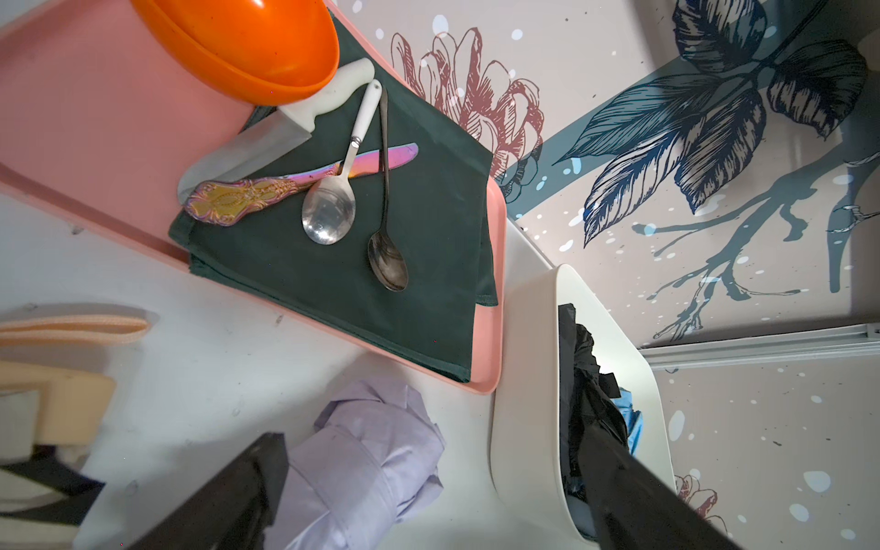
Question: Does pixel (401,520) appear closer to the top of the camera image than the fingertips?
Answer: no

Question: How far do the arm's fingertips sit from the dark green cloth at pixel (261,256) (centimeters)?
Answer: 15.5 cm

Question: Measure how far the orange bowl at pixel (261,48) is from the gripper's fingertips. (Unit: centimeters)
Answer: 24.9 cm

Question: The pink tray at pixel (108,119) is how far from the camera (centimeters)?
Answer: 15.9 cm

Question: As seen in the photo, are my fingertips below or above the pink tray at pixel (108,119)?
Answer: below

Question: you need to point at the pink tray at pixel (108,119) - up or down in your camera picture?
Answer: up

